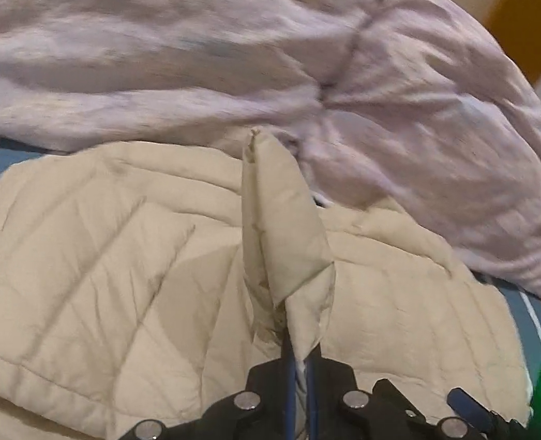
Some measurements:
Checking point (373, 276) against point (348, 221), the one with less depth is point (373, 276).
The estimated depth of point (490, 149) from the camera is 33 centimeters.
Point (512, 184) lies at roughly 34 centimeters from the camera.
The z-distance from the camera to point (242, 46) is 29 centimeters.
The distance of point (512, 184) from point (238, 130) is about 36 centimeters.
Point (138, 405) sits 17 centimeters from the camera.
